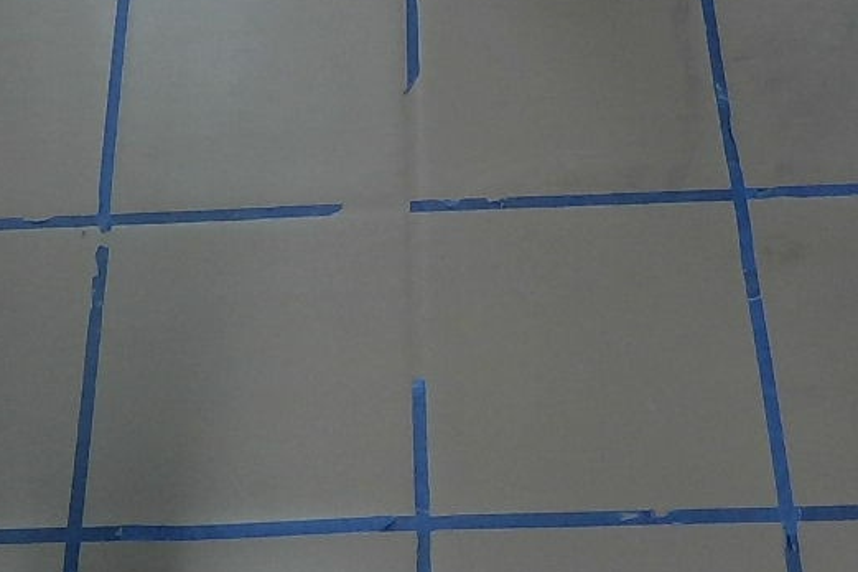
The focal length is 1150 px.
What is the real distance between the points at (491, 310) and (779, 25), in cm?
34.3
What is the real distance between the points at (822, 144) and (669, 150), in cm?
11.7
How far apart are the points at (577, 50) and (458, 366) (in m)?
0.285
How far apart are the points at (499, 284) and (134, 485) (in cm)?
30.0
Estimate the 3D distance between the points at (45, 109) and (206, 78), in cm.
13.5
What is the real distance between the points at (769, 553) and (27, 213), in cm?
59.9
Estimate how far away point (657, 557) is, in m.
0.769
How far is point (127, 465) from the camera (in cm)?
81.5
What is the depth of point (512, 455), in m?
0.801
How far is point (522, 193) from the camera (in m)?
0.880
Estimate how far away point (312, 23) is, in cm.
95.9
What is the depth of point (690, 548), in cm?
76.9
